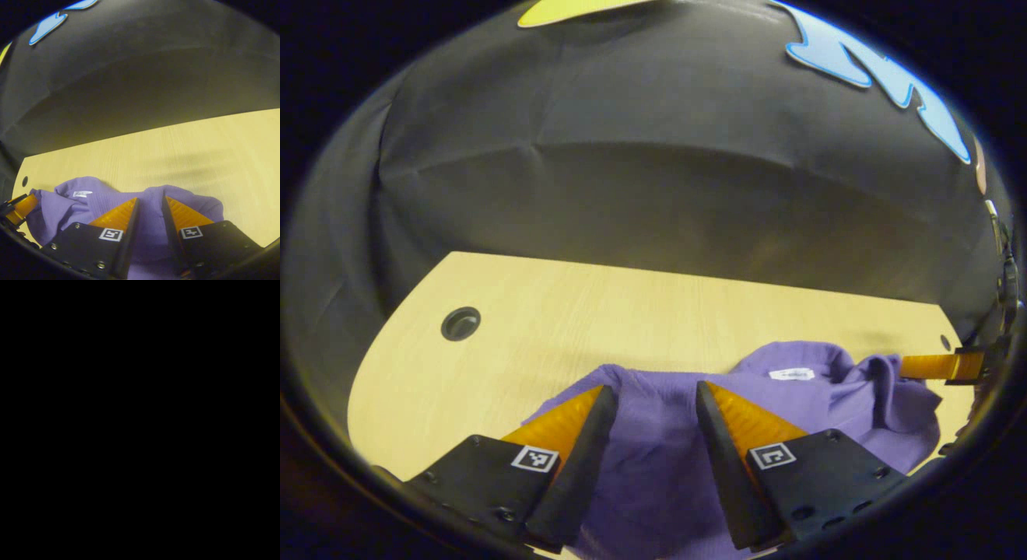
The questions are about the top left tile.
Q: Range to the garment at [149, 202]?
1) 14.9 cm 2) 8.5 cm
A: 1
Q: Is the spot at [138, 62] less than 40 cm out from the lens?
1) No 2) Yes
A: 2
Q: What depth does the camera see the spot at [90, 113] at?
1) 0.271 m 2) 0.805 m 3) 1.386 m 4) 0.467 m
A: 1
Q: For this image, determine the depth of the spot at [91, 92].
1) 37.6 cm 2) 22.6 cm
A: 2
